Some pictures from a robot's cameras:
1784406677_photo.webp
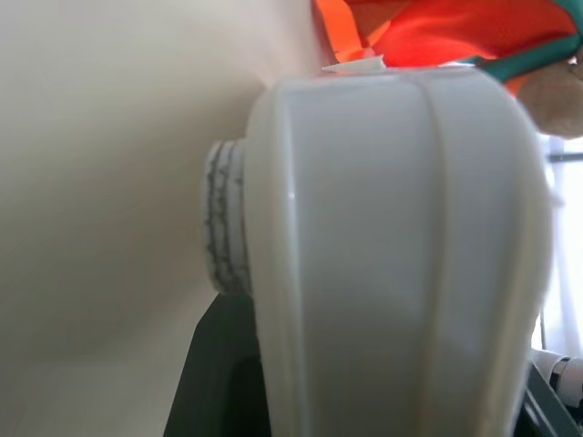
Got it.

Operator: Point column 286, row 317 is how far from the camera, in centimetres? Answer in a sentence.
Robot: The scene depth at point column 286, row 317 is 5.3cm.
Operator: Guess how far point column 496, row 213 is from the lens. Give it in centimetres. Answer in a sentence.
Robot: In this image, the depth of point column 496, row 213 is roughly 5.1cm.
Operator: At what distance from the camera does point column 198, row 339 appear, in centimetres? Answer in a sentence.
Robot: From where the picture was taken, point column 198, row 339 is about 6.8cm away.
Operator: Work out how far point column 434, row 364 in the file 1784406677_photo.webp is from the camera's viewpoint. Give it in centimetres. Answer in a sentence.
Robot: Point column 434, row 364 in the file 1784406677_photo.webp sits 5.4cm from the camera.
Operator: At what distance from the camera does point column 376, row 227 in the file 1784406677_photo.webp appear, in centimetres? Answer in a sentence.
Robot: The distance from the camera to point column 376, row 227 in the file 1784406677_photo.webp is 5.1cm.
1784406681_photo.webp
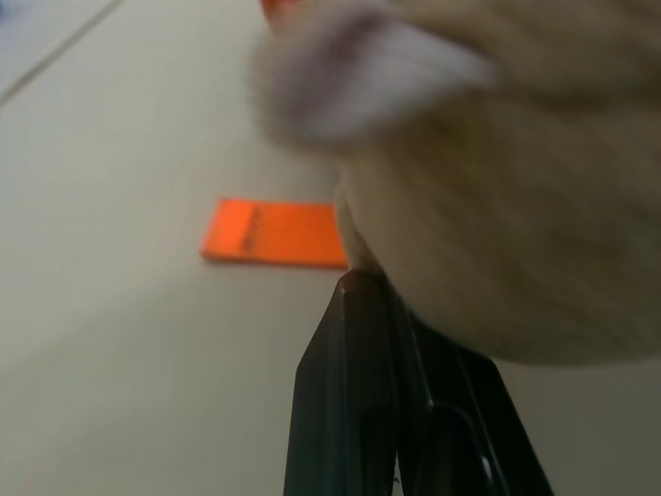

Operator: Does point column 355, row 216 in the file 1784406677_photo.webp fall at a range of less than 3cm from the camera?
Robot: no
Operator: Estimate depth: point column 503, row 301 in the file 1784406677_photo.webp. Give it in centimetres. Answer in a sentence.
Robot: The depth of point column 503, row 301 in the file 1784406677_photo.webp is 5.3cm.
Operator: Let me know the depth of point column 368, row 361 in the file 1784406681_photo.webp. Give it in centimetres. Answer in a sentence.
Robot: Relative to the camera, point column 368, row 361 in the file 1784406681_photo.webp sits at a depth of 6.1cm.
